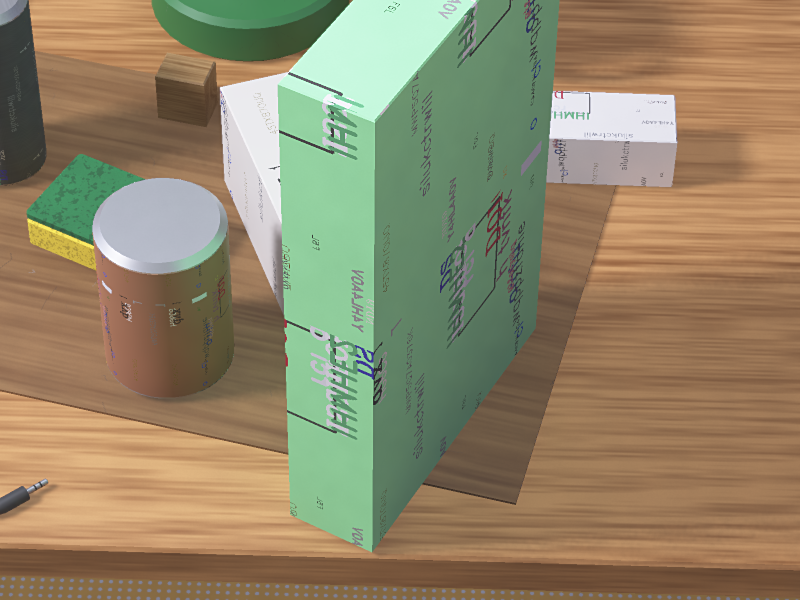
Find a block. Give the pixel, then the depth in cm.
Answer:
(186, 89), 161.4 cm

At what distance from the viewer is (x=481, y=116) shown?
1298 millimetres

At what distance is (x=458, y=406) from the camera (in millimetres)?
1443

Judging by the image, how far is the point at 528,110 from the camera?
4.461ft

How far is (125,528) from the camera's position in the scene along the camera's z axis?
4.645 ft

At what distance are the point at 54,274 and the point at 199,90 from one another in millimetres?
155

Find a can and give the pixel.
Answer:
(164, 287)

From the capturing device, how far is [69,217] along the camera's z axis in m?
1.538

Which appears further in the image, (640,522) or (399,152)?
(640,522)

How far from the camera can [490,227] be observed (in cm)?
137.6

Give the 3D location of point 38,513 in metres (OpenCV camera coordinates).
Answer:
(-0.198, 0.117, 1.422)

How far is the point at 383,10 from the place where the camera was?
1.228 meters

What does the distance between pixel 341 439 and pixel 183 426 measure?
14.7 centimetres

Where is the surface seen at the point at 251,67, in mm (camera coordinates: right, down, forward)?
(-96, -150, 1676)

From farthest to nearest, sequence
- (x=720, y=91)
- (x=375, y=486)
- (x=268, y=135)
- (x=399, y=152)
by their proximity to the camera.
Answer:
(x=720, y=91) > (x=268, y=135) > (x=375, y=486) > (x=399, y=152)

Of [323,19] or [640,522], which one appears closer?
[640,522]

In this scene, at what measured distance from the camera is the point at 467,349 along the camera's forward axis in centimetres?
141.9

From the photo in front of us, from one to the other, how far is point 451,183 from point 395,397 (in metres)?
0.121

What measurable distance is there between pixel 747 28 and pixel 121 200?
19.19 inches
